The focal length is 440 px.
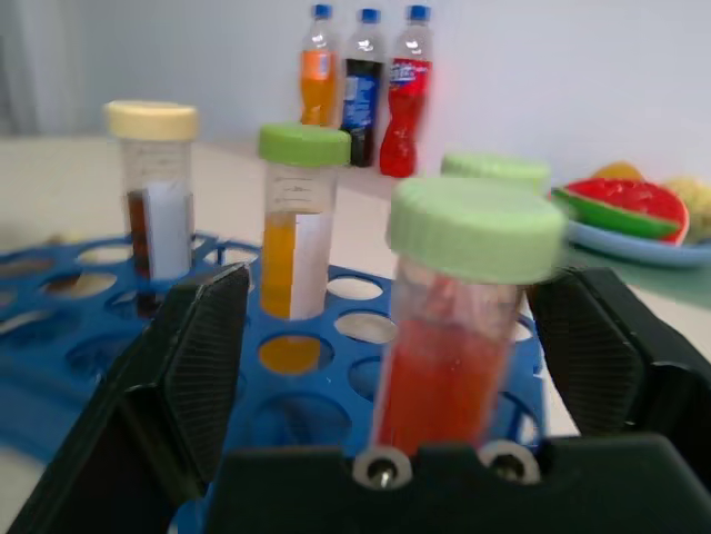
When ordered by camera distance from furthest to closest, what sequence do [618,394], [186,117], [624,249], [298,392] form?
[624,249], [186,117], [298,392], [618,394]

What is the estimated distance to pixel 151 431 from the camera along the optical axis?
0.206ft

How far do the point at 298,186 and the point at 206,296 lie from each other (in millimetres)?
92

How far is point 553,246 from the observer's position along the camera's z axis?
3.02 inches

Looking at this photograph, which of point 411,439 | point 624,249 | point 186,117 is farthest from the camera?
point 624,249

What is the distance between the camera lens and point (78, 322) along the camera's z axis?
0.16m

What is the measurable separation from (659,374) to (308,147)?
12.5 cm

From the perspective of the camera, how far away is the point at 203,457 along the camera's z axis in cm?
7.0

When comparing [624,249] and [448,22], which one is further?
[448,22]

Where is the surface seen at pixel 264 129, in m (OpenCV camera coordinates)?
(-0.032, -0.050, 0.162)

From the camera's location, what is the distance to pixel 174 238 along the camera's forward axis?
0.639 ft

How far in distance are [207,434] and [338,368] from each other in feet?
0.27

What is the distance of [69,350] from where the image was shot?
0.14 m

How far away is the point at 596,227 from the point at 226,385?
1.442 feet

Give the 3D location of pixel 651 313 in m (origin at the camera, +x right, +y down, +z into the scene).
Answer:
(0.048, 0.008, 0.070)

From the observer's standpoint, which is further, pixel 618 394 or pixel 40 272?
pixel 40 272

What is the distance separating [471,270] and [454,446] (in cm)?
3.4

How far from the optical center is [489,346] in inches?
3.53

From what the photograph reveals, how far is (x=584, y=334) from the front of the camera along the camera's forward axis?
0.08 metres

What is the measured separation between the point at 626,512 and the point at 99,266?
21.6 cm

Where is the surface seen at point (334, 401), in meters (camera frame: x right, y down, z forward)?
(-0.005, 0.042, 0.136)

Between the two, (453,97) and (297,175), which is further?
(453,97)

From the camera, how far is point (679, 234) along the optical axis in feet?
1.37
